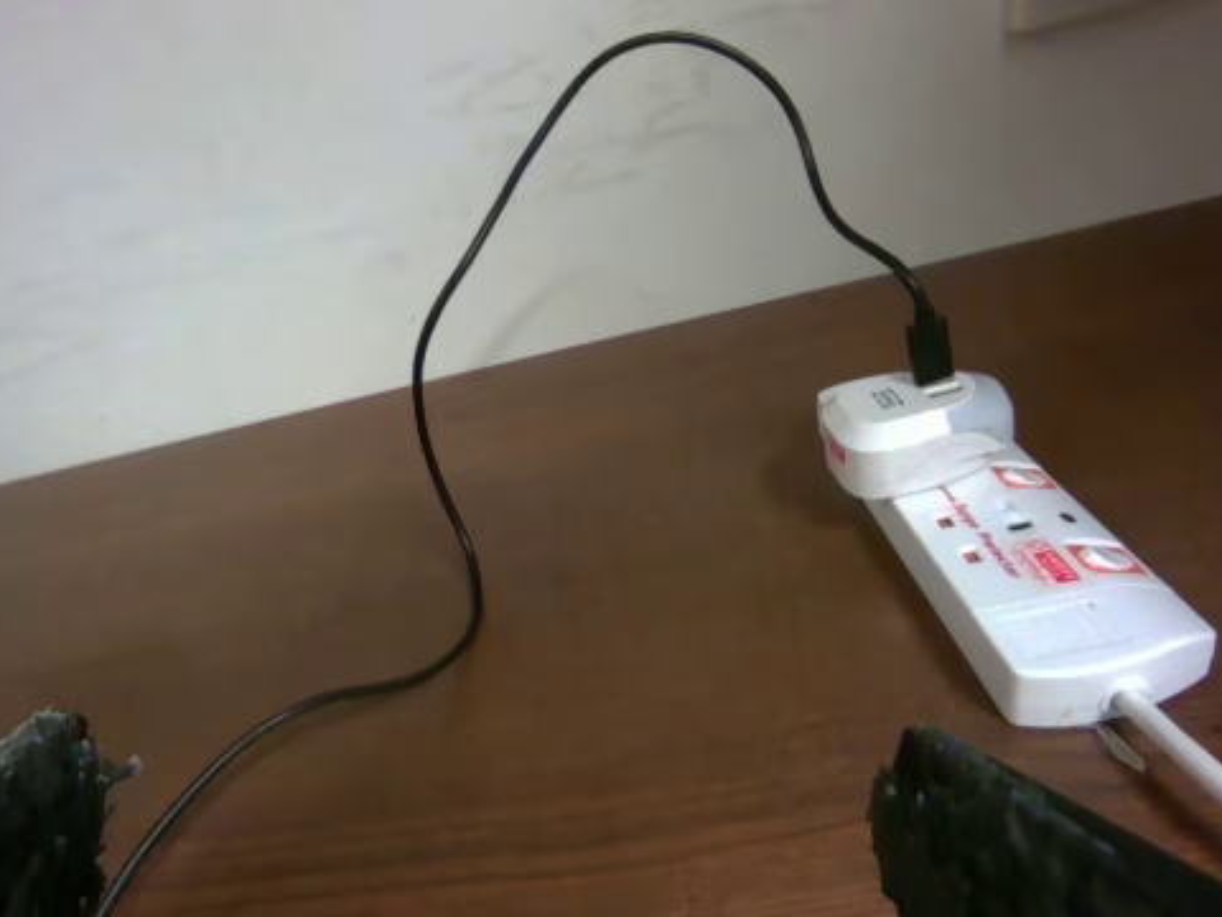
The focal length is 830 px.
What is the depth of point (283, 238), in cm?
58.2
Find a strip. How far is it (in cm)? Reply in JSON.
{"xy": [1027, 559], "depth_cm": 28.8}
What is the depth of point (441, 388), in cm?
61.9
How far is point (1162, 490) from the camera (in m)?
0.340
